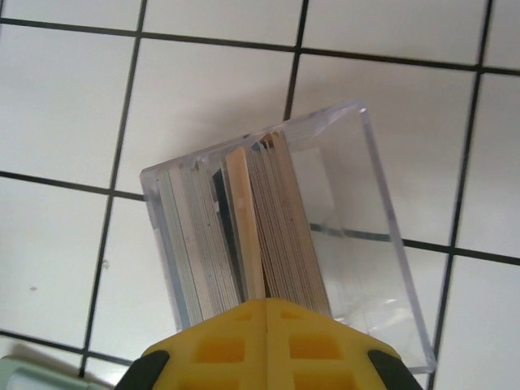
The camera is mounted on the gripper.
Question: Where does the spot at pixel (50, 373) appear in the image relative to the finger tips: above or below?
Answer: The spot at pixel (50, 373) appears below the finger tips in the image.

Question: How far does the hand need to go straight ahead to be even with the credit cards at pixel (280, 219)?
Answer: 2.9 centimetres or so.

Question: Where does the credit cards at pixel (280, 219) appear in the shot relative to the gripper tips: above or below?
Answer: In the shot, the credit cards at pixel (280, 219) is above the gripper tips.

